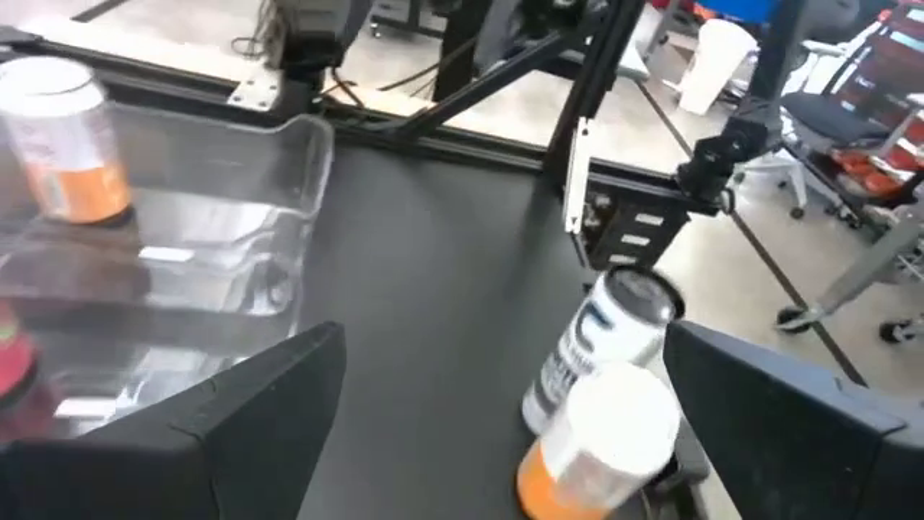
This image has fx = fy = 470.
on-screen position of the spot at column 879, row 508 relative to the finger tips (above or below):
below
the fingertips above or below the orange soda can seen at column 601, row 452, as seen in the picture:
above
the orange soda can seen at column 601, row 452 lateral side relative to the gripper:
right
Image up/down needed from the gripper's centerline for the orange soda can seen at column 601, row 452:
down
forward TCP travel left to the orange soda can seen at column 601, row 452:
110 mm
